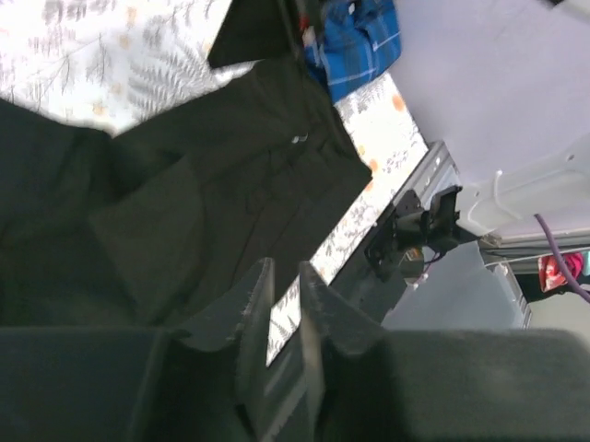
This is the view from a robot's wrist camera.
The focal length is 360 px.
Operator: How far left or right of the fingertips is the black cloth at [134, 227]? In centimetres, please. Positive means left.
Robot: 15.4
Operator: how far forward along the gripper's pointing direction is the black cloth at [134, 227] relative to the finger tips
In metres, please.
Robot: 0.147
